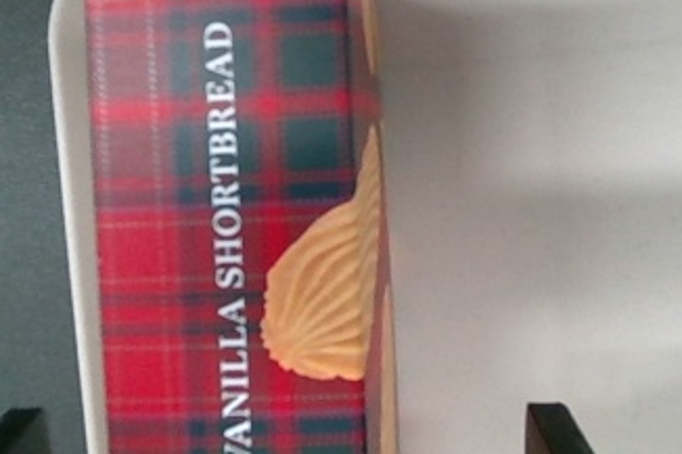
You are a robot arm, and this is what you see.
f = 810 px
Query: Before approaching the red cookie box @ (222, 266), how far must I move horizontally and vertically to be lined up?
Result: Getting the TCP in line with the red cookie box @ (222, 266) takes 6 mm left and 41 mm up.
Query: How far are the fingers' ends from the cream-beige tray @ (674, 266)?
Result: From the end effector fingertips to the cream-beige tray @ (674, 266) it is 113 mm.
